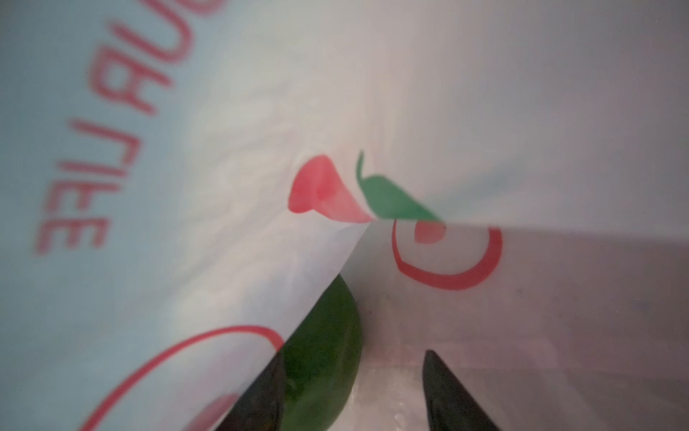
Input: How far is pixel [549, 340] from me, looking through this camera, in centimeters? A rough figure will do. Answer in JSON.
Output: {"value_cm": 9}
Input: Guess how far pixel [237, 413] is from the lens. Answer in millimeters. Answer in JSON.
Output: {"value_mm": 65}
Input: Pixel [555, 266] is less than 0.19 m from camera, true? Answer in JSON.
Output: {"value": true}
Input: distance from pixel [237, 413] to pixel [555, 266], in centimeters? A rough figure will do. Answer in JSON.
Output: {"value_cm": 12}
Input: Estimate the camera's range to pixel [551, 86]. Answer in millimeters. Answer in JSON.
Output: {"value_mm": 100}
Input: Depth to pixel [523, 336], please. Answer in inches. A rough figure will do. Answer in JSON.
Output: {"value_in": 4}
